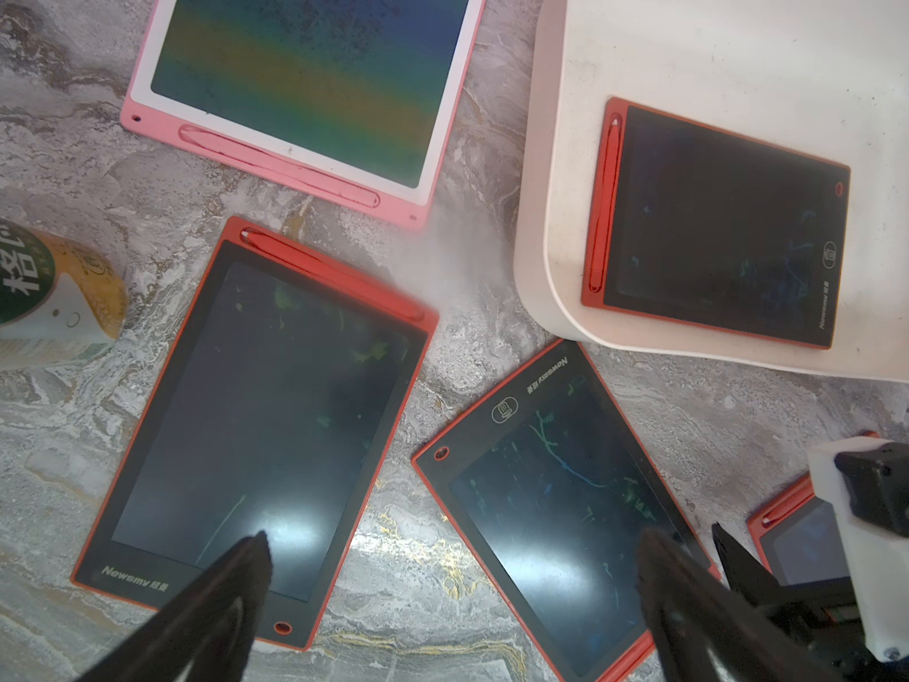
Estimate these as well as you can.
The TCP must translate sideways to align with the green-labelled can located at 1,284, by 175 millimetres left.
The approach-axis offset between the TCP and the green-labelled can located at 1,284 is 78 millimetres.
